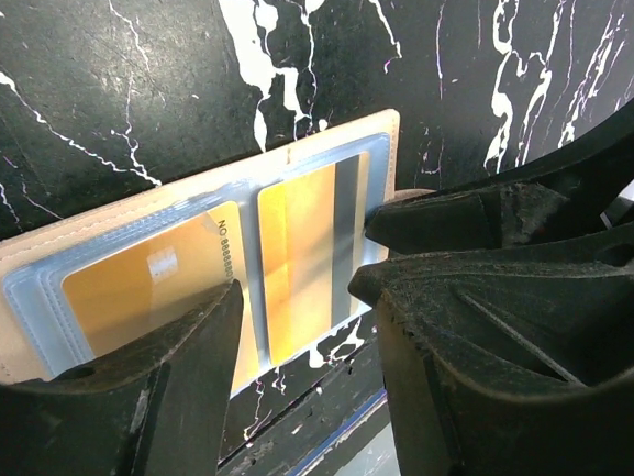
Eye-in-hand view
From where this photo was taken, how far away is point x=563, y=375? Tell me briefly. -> The picture puts point x=563, y=375 at a depth of 5.1 inches.
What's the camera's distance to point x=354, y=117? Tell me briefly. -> The range from the camera to point x=354, y=117 is 6.5 inches.
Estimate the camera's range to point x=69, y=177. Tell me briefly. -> Point x=69, y=177 has a depth from the camera of 4.2 inches.
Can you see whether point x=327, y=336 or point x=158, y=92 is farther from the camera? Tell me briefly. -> For point x=327, y=336 versus point x=158, y=92, the deeper object is point x=327, y=336.
